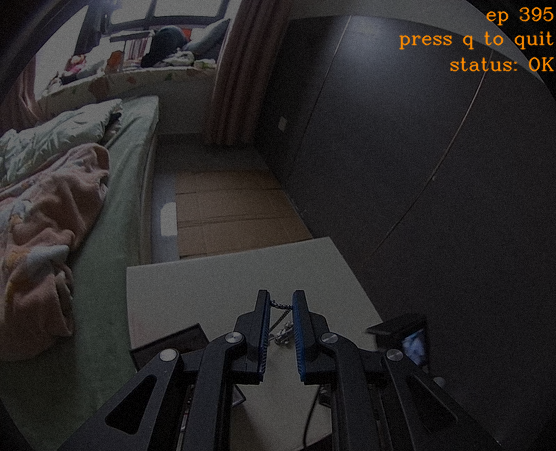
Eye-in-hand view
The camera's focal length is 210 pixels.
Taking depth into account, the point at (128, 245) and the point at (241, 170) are 1157 mm apart.
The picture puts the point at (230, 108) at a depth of 1303 mm.
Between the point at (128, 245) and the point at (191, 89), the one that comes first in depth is the point at (128, 245).
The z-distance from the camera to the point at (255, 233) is 1054 mm.
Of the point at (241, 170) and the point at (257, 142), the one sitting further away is the point at (257, 142).
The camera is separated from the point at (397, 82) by 526 mm.
